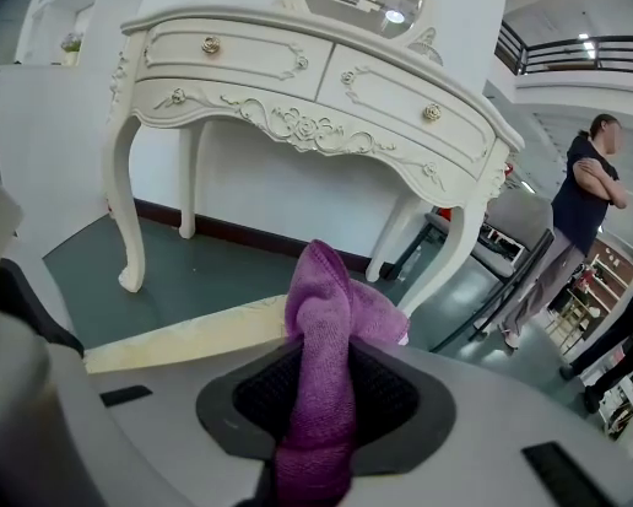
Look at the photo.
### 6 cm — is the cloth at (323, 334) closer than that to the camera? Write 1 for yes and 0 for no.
0

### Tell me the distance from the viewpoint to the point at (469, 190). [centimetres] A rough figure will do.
34

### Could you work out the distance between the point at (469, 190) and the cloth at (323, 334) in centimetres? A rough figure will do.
47

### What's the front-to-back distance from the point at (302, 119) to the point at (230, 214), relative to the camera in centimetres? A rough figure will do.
54

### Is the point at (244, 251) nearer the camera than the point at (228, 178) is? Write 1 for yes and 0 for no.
0

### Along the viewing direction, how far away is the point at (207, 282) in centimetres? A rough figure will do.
66

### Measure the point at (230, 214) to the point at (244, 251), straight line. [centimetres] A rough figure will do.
19

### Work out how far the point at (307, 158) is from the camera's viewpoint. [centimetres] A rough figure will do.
70

